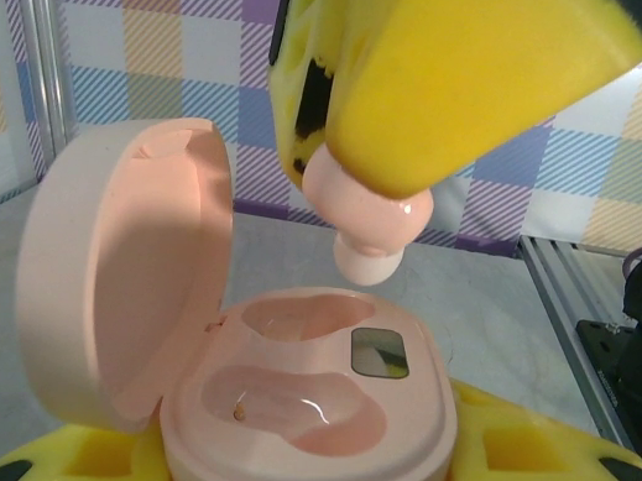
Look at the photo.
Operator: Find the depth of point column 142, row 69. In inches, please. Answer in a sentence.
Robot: The distance between the lens and point column 142, row 69 is 28 inches.
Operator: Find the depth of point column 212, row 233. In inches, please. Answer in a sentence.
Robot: The distance between the lens and point column 212, row 233 is 4 inches.
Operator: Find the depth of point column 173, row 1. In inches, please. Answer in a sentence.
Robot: The distance between the lens and point column 173, row 1 is 26 inches.
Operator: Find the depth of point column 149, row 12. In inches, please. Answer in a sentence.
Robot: The distance between the lens and point column 149, row 12 is 26 inches.
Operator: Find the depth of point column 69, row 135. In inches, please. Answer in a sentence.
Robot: The distance between the lens and point column 69, row 135 is 30 inches.
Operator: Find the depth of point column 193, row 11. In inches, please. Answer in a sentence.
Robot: The distance between the lens and point column 193, row 11 is 26 inches.
